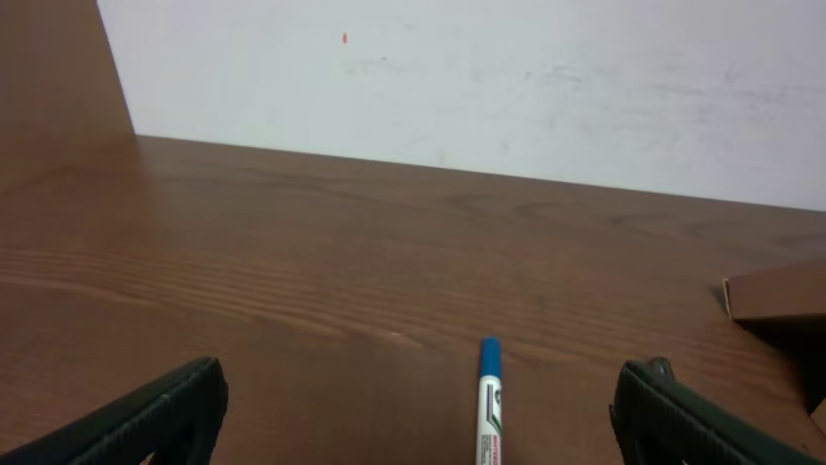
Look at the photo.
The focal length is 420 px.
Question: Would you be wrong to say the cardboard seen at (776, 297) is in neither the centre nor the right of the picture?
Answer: yes

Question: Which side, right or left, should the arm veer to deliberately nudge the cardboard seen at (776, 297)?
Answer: right

